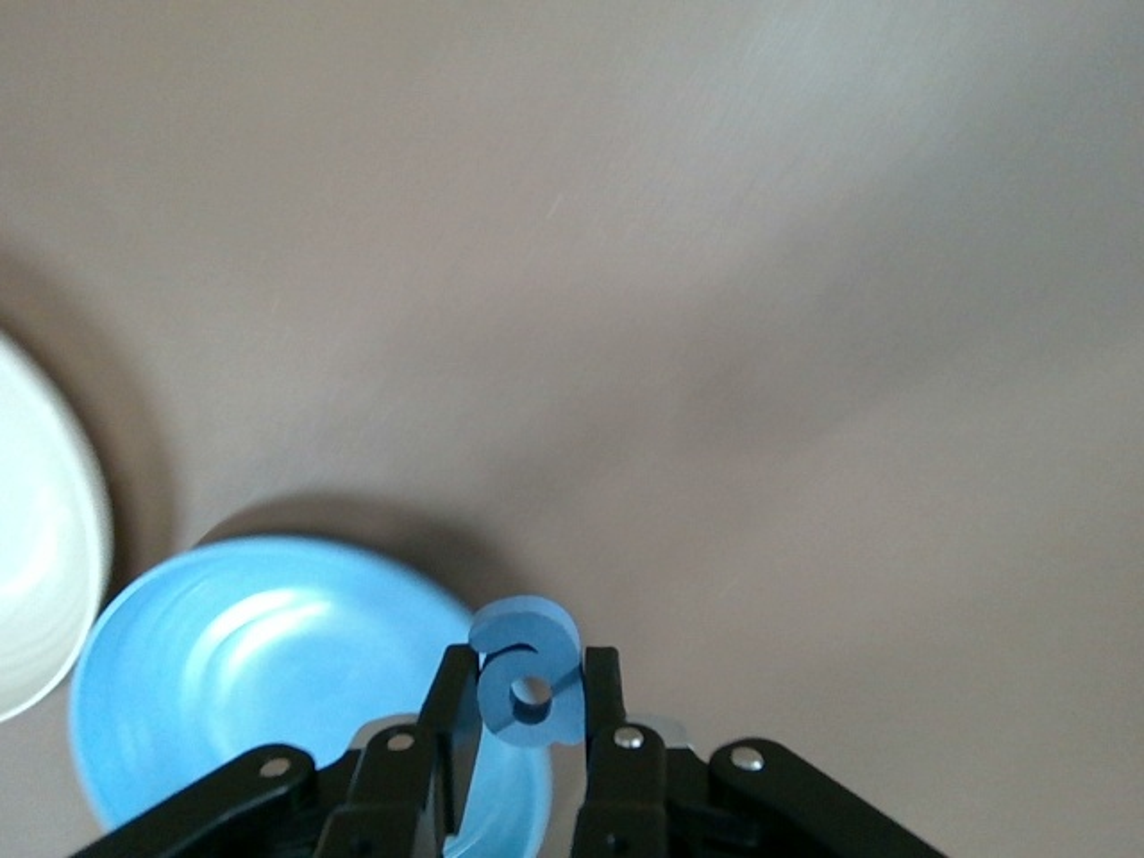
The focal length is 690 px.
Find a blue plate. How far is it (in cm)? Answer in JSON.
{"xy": [249, 698], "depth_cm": 30.0}
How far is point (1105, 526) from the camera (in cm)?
24.8
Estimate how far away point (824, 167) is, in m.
0.227
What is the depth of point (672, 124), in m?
0.228
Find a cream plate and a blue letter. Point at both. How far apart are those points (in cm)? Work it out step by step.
Cream plate: at (38, 537), depth ≈ 29.0 cm
Blue letter: at (528, 672), depth ≈ 14.9 cm
Offset in the image plane ≈ 21.7 cm
Depth offset = 29.0 - 14.9 = 14.1 cm
Distance = sqrt(offset in the image plane^2 + depth offset^2) = sqrt(21.7^2 + 14.1^2) = 25.9 cm
